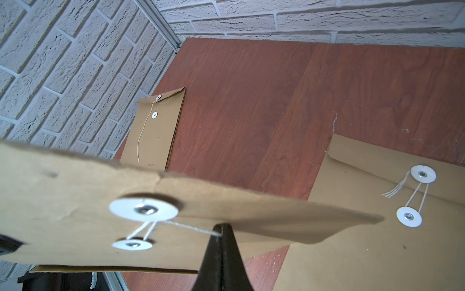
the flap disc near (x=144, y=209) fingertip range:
49 mm
